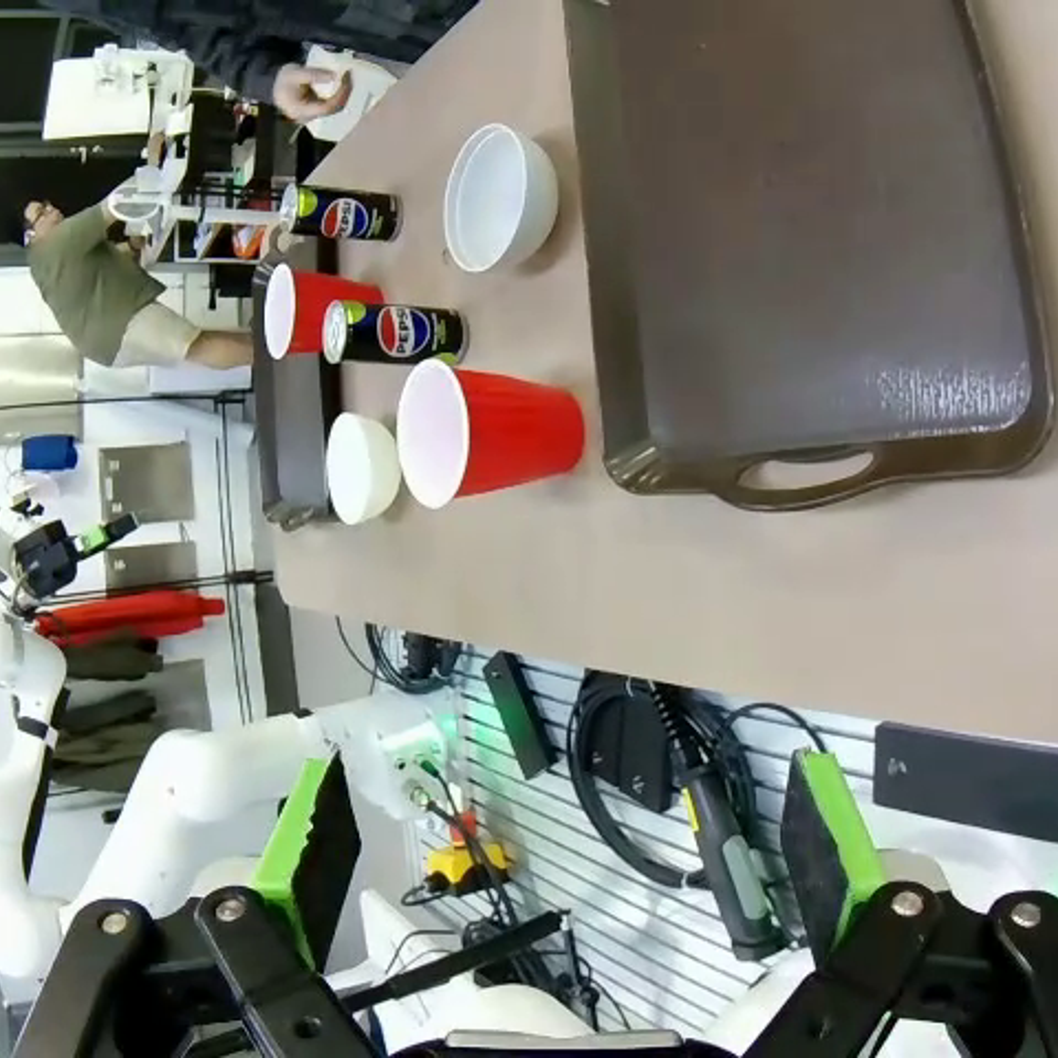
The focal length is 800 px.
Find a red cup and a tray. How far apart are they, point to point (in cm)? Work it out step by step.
Red cup: at (481, 430), depth ≈ 49.3 cm
Tray: at (814, 292), depth ≈ 39.4 cm
Difference in the image plane ≈ 19.3 cm
Depth difference = 49.3 - 39.4 = 9.9 cm
Total distance = √(difference in the image plane² + depth difference²) = √(19.3² + 9.9²) = 21.7 cm
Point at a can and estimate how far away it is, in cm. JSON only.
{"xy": [362, 331], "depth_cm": 61.4}
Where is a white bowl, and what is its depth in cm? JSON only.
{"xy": [490, 181], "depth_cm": 59.9}
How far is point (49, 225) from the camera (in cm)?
257.6
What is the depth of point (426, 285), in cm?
72.6
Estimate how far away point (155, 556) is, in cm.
400.1
